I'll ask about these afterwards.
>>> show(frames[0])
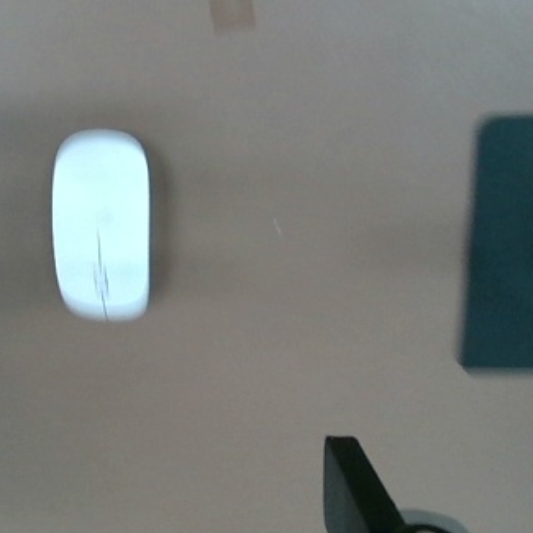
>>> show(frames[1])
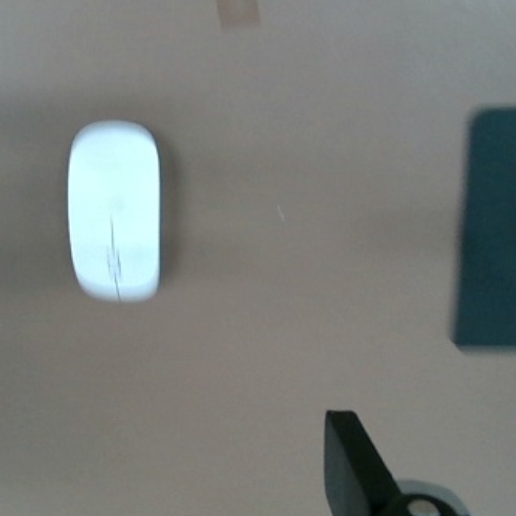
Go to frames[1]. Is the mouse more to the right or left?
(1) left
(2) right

1

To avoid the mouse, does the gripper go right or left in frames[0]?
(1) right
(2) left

1

